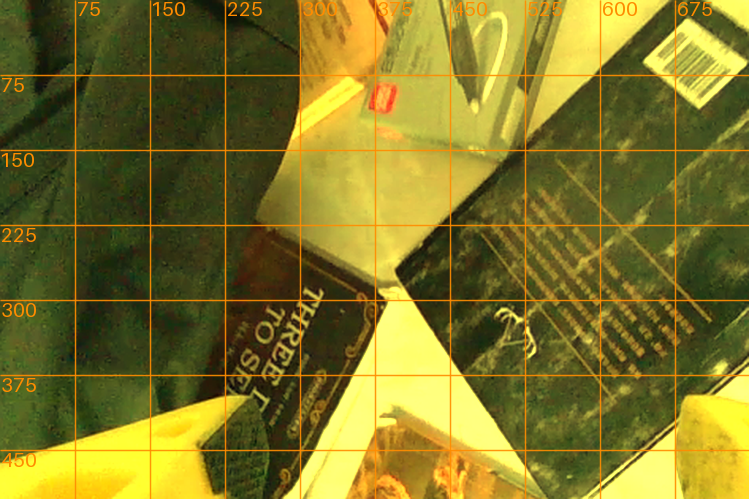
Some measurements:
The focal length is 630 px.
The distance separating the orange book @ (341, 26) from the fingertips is 333 millimetres.
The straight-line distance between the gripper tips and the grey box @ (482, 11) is 265 millimetres.
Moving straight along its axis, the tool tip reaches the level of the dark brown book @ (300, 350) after 209 millimetres.
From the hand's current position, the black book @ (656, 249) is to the right.
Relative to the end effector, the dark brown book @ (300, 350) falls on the left.
